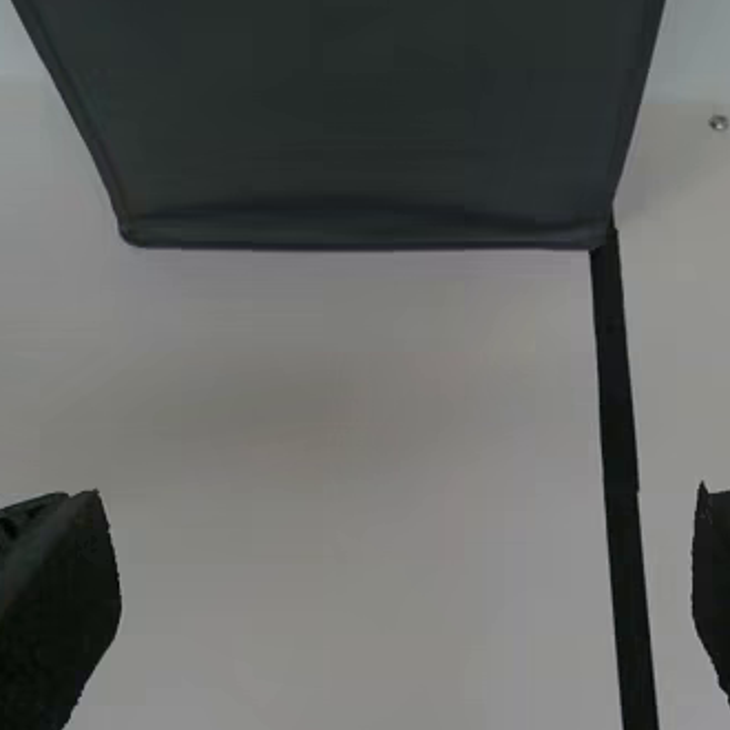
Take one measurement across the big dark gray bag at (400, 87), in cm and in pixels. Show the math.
Real span ≈ 28.6 cm
Edges: (60, 87), (642, 87)
Span in pixels = 642 − 60 = 582 px
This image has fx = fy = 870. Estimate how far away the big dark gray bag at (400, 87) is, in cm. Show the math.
Distance from the camera = focal length × real span / span in pixels = 870 × 28.6 / 582 = 42.8 cm
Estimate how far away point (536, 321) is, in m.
0.516
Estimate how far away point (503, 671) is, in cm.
42.8
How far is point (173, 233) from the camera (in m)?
0.514
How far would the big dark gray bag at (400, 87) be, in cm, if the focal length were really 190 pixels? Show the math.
Distance from the camera = focal length × real span / span in pixels = 190 × 28.6 / 582 = 9.3 cm
